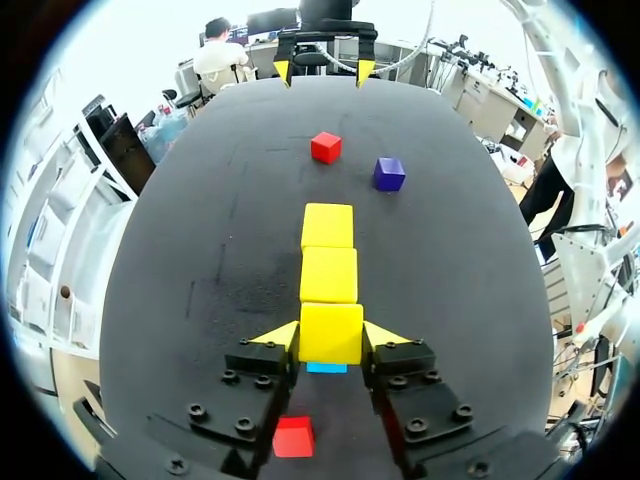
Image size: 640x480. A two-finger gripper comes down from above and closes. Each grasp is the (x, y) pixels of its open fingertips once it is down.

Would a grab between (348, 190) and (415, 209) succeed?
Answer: No

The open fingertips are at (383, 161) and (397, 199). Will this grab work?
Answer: Yes

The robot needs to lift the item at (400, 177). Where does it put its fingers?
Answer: [[367, 177], [405, 180]]

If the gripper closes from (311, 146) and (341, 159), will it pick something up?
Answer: Yes

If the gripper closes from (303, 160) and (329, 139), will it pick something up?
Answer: Yes

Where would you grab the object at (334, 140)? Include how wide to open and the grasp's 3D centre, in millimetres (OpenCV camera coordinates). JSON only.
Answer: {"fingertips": [[305, 143], [348, 162]], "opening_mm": 75, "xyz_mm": [-5, -132, 281]}

